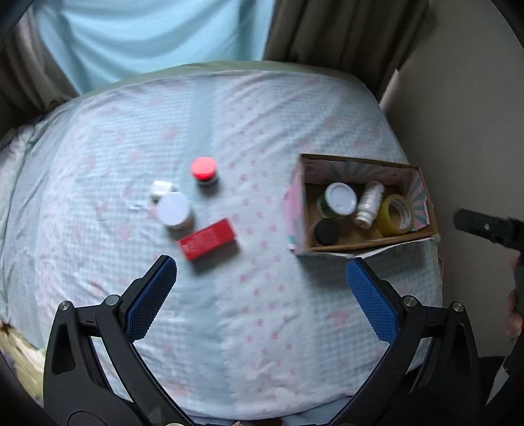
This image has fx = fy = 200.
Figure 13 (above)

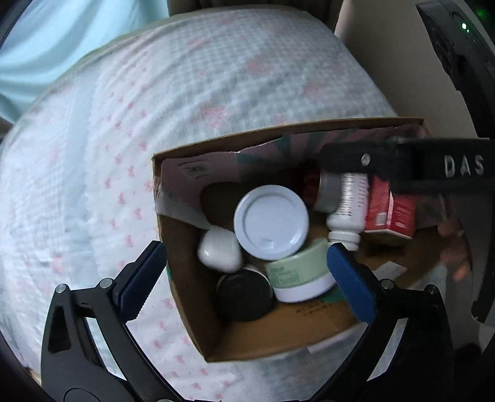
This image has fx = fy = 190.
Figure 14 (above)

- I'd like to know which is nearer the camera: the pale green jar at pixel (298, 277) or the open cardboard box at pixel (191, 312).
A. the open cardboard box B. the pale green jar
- A.
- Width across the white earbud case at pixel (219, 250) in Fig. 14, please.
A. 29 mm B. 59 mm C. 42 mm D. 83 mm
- C.
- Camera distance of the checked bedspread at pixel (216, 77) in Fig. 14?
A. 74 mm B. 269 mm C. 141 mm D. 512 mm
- B.
